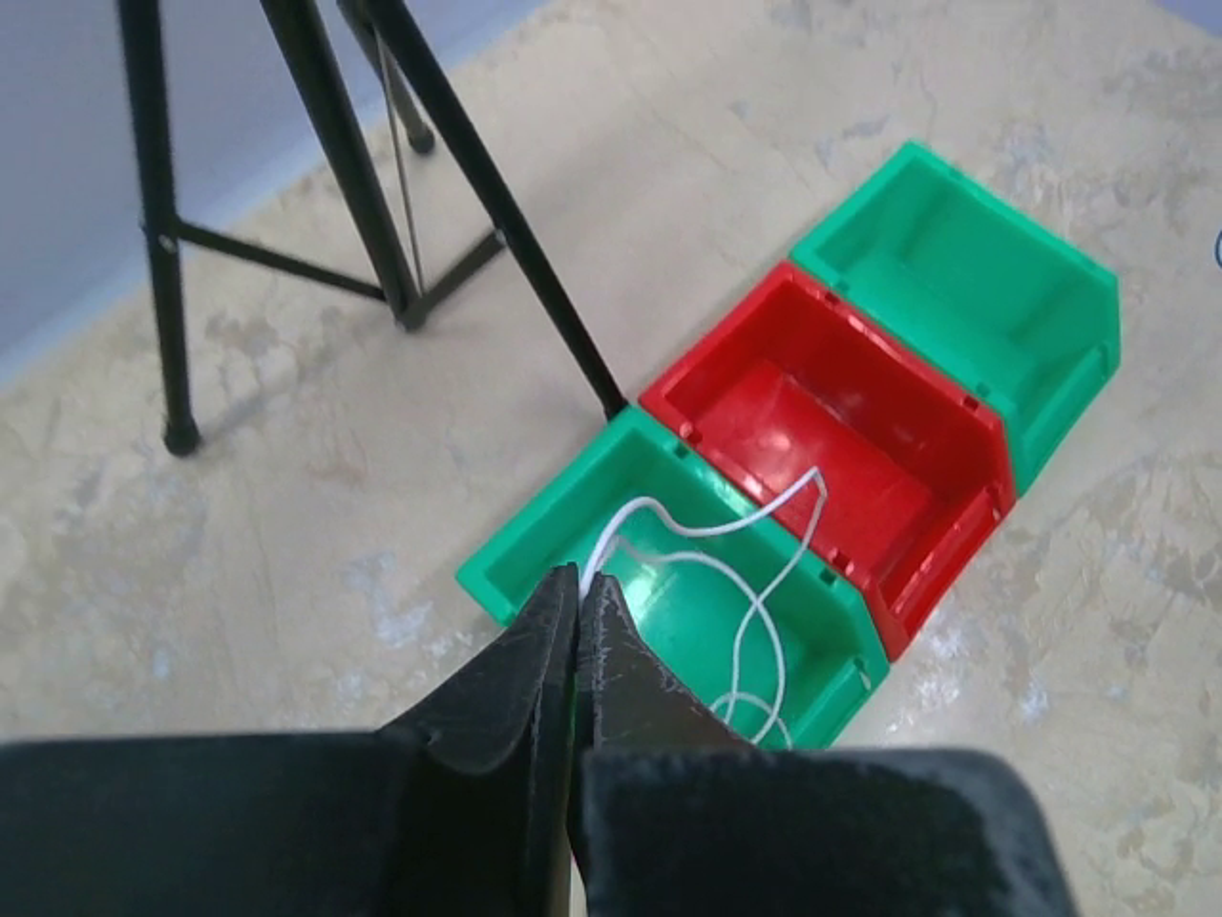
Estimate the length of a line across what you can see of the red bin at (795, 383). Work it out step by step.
True size: about 17.9 cm
Edge pixels: (727, 317), (967, 561)
Size in pixels = sqrt((967 - 727)^2 + (561 - 317)^2) = 342 px
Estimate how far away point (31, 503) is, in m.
0.415
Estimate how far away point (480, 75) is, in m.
0.550
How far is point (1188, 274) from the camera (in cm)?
50.7
